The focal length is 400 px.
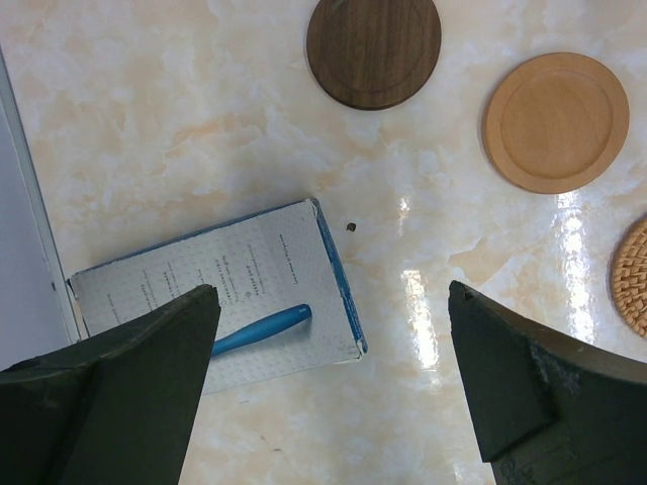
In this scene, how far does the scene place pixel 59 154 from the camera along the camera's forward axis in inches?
12.10

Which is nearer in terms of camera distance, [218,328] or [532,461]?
[532,461]

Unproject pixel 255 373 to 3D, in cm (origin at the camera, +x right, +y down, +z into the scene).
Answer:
(-5.2, 9.2, 27.7)

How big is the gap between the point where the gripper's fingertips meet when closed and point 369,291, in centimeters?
14.8

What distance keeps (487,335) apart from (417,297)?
0.182 m

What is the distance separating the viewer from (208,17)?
0.920ft

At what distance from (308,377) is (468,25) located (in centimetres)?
27.6

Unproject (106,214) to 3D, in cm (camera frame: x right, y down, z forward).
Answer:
(-17.5, -2.2, 30.9)

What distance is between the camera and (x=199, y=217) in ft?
0.986

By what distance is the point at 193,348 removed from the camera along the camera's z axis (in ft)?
0.406

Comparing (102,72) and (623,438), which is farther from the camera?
(102,72)

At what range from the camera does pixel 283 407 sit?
31.4 centimetres

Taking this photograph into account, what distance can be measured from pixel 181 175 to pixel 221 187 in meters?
0.033

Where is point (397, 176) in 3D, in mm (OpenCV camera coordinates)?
(49, -47, 279)

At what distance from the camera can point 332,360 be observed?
26.9 centimetres

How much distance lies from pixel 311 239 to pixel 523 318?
16.8 cm

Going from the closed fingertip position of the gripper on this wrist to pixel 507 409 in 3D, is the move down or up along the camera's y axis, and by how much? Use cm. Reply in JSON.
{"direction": "down", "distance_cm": 2.2}

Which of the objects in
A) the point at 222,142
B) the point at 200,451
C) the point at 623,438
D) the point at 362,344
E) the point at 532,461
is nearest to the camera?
the point at 623,438

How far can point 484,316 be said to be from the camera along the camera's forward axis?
0.362 feet

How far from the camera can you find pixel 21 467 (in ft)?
0.204

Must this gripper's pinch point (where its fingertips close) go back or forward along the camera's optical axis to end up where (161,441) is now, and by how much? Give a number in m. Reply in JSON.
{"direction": "back", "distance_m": 0.047}

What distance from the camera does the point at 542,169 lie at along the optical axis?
0.859 feet

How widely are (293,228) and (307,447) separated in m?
0.183

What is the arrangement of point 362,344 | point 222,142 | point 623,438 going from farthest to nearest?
point 222,142 > point 362,344 > point 623,438

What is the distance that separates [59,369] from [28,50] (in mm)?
337

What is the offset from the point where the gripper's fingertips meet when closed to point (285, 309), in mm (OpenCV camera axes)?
(-30, 26, 118)
